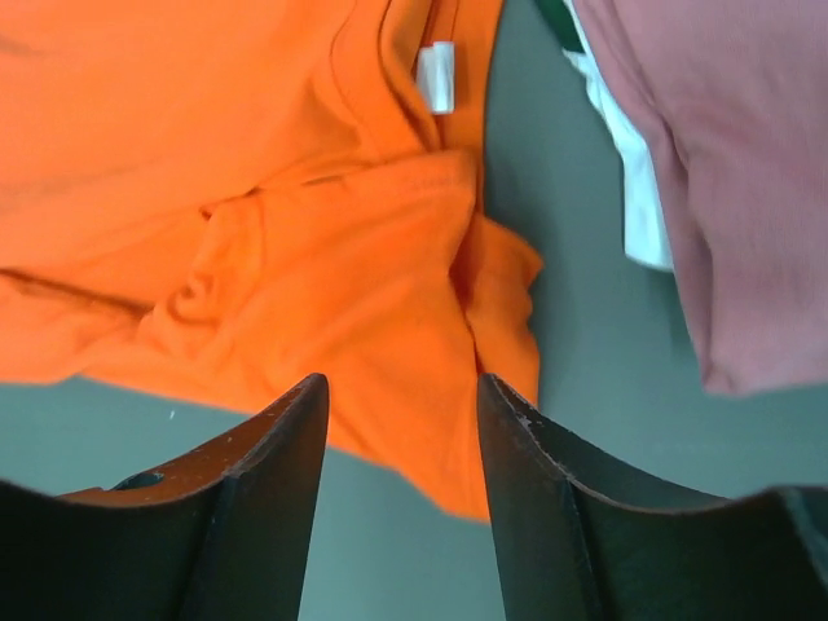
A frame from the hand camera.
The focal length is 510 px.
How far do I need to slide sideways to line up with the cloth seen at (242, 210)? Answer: 8.1 centimeters to the left
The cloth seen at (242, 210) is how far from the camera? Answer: 25.1 centimeters
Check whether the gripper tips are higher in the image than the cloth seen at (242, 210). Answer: no
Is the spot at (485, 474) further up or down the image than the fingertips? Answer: down
